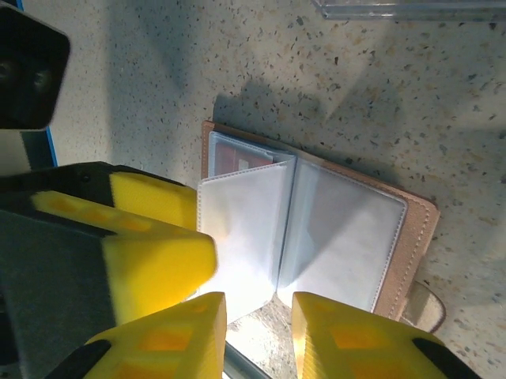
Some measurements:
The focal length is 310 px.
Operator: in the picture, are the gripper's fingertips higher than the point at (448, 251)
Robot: no
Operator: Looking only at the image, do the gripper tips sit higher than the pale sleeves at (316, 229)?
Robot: no
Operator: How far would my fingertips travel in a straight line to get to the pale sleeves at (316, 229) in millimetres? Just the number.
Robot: 80
